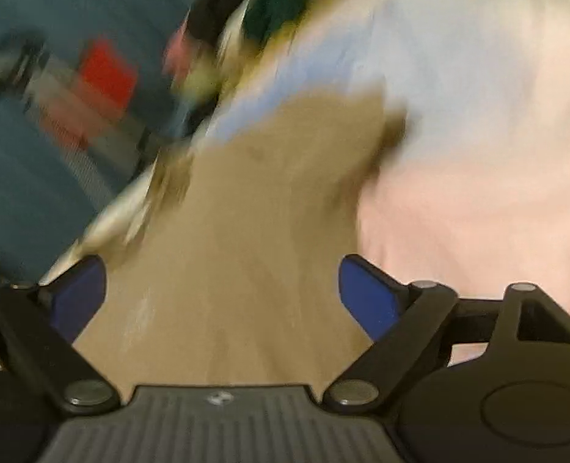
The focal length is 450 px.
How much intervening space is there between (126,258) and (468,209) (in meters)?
0.452

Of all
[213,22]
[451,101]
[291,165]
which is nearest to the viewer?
[451,101]

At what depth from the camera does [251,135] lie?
21.04 inches

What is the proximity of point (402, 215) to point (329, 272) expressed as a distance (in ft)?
0.223

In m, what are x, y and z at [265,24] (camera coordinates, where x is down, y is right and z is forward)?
(-0.551, -0.043, 1.124)

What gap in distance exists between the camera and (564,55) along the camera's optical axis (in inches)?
11.28

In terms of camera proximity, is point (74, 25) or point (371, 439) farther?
point (74, 25)

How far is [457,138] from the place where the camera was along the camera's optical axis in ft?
1.082

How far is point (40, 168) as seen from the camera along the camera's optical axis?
1.629 meters

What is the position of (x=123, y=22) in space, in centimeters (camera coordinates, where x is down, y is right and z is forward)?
(-73.5, -56.6, 141.3)

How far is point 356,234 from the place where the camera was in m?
0.348

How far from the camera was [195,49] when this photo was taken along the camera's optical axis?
47.29 inches

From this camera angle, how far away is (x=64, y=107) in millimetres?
1062

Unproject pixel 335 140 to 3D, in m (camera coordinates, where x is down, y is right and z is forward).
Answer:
(-0.085, 0.049, 0.421)

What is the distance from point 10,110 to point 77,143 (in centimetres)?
57.2

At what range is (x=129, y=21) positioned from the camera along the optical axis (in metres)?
1.418

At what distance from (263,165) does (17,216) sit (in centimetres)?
166.6

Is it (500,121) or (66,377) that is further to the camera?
(500,121)

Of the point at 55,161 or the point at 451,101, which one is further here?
the point at 55,161

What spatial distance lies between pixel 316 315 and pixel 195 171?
301 millimetres

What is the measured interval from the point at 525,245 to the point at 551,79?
13.8cm

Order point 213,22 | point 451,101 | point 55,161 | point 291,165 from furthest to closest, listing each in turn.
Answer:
point 55,161 → point 213,22 → point 291,165 → point 451,101

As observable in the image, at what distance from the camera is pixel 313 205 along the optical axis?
0.395m
